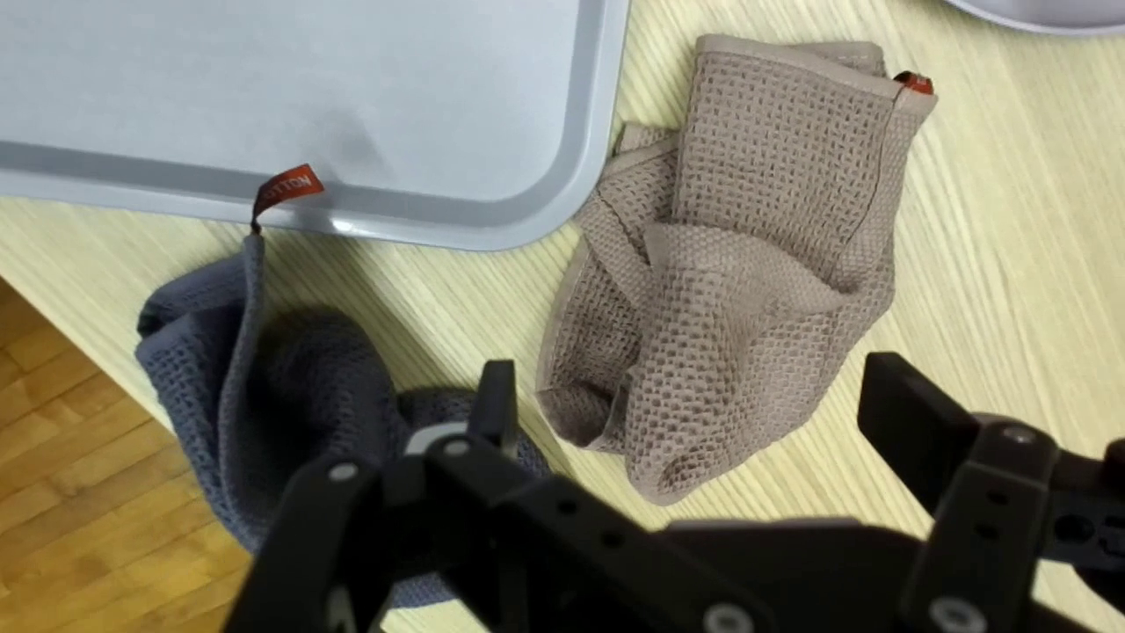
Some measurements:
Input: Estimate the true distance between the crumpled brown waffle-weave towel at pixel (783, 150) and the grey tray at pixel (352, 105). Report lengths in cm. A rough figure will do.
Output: 19 cm
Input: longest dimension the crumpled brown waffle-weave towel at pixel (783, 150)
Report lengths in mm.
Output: 218 mm
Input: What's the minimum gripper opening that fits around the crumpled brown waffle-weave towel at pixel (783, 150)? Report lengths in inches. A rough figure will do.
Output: 6 in
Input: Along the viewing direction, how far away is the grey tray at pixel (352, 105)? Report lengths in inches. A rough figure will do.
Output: 11 in
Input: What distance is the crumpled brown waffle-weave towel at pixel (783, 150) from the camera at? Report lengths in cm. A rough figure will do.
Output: 26 cm
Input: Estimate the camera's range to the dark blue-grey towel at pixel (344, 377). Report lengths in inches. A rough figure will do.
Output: 11 in
